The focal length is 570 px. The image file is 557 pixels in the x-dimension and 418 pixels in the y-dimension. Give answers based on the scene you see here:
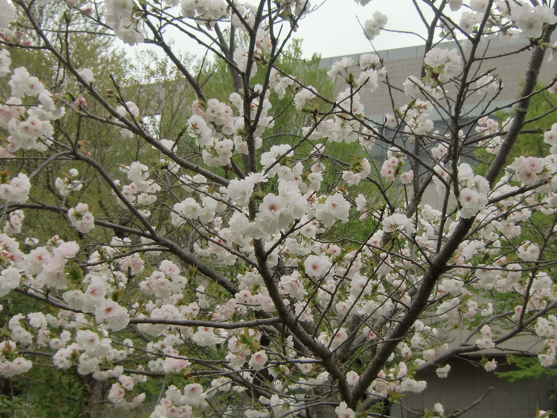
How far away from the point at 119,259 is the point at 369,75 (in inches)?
84.8

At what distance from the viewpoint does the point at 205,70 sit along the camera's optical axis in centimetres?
1041

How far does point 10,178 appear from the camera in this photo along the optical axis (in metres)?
3.16

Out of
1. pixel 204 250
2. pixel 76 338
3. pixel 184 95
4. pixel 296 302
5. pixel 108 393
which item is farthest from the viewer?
pixel 184 95

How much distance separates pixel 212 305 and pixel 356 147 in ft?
15.7

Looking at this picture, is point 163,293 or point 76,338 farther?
point 163,293

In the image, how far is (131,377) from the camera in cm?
406

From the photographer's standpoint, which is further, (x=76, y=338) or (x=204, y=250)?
(x=204, y=250)

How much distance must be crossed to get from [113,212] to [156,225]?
1.94 m

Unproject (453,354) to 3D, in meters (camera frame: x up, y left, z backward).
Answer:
(-0.90, -1.08, -3.43)

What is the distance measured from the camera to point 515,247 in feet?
11.8

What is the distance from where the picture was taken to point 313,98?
10.2ft

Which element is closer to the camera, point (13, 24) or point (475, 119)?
point (475, 119)

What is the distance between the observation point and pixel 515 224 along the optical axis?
4213 mm

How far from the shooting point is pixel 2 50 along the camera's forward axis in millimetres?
2775

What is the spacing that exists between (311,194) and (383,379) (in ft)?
3.96

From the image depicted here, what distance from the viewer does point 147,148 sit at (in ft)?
30.6

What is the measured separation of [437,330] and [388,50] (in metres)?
13.8

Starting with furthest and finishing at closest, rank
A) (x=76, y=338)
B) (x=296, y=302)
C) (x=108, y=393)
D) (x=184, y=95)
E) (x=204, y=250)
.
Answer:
1. (x=184, y=95)
2. (x=108, y=393)
3. (x=204, y=250)
4. (x=296, y=302)
5. (x=76, y=338)

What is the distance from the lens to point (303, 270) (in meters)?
3.79

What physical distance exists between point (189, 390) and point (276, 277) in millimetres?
942

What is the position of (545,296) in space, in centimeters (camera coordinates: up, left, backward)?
(-76, -231, -479)

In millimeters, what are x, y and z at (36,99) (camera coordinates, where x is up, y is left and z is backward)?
(1222, 2724, -6525)
